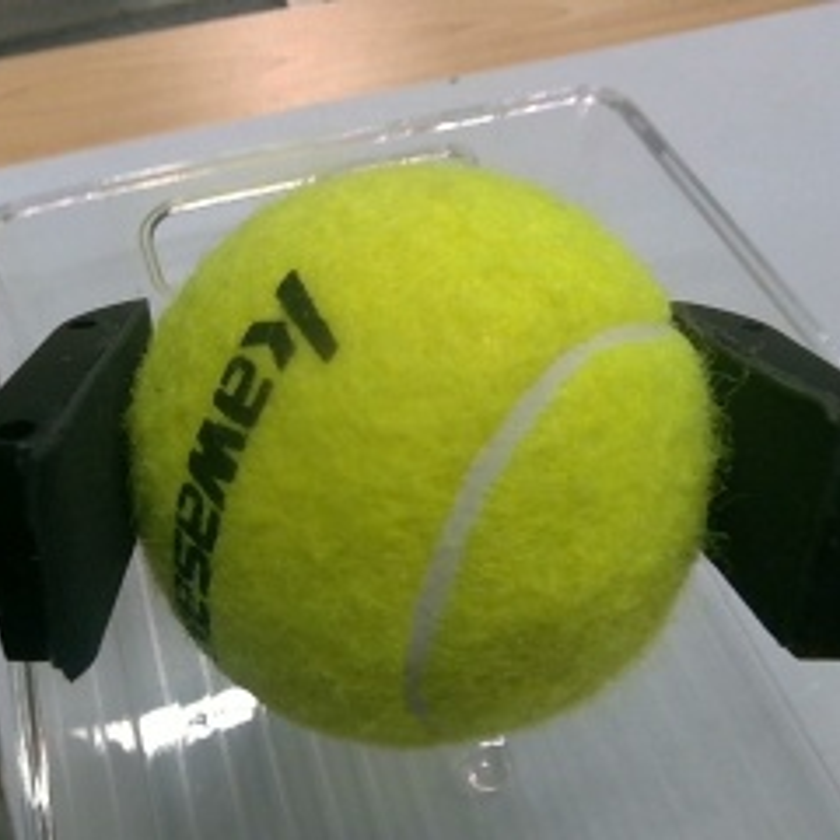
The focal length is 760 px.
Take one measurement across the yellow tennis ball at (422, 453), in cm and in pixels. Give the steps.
Actual size ≈ 6.7 cm
Edges: (136, 489), (713, 417)
Size in the image = √((713 - 136)² + (489 - 417)²) = 581 px
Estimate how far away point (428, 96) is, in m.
0.300
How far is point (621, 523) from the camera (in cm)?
7.6
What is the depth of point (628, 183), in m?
0.187
